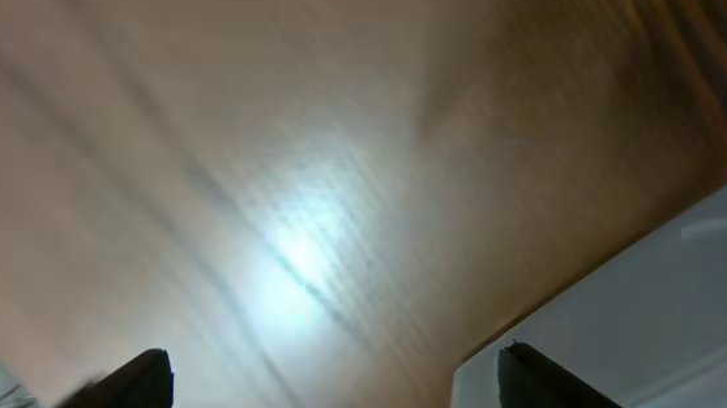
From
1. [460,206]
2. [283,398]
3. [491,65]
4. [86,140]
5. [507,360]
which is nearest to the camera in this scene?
[507,360]

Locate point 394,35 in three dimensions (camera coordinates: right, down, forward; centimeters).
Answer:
(1.3, -7.2, 18.3)

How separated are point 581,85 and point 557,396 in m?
0.144

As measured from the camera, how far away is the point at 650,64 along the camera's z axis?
169mm

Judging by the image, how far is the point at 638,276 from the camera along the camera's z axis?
0.642 ft

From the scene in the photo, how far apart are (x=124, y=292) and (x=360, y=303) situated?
0.153 meters

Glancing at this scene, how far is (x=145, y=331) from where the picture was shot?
0.878 ft

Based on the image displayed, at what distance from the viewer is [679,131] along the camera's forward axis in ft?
0.571

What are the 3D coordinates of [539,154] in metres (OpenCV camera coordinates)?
(0.076, -0.022, 0.187)

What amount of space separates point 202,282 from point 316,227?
0.082 m

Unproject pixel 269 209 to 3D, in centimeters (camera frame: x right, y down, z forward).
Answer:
(-4.9, 0.3, 22.1)

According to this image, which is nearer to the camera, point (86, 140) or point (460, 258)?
point (460, 258)

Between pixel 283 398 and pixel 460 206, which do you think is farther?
pixel 283 398

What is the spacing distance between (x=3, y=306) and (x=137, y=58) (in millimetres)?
219

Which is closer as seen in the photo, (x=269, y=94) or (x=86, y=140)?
(x=269, y=94)

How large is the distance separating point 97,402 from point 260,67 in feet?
0.537

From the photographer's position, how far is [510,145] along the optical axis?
0.618 ft

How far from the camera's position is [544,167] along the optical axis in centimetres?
18.8

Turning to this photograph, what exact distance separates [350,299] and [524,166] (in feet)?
0.364

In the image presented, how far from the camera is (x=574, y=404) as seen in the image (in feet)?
0.220

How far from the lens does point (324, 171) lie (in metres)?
0.209

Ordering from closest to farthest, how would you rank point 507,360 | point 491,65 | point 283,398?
point 507,360, point 491,65, point 283,398

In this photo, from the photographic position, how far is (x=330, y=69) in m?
0.193
